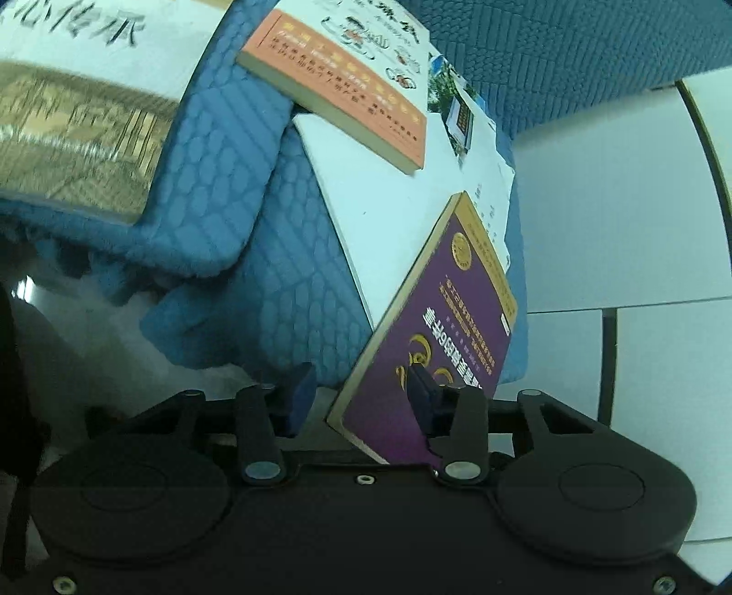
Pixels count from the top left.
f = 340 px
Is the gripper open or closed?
The gripper is open.

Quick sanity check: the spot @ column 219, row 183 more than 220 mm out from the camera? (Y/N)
N

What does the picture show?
A black gripper is near a purple book, with other books and papers resting on blue quilted fabric.

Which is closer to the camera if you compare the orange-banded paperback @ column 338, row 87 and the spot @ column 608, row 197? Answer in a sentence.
Between the orange-banded paperback @ column 338, row 87 and the spot @ column 608, row 197, the one more in the foreground is the orange-banded paperback.

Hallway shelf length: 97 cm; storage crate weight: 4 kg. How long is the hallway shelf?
The hallway shelf is 97 cm long.

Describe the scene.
Several books and some papers lie on blue quilted fabric, with a purple book near the gripper's black jaws. One book has an orange band on its cover, and another at the upper left has a brownish picture. Large white panels or tiles with dark gaps fill the right side.

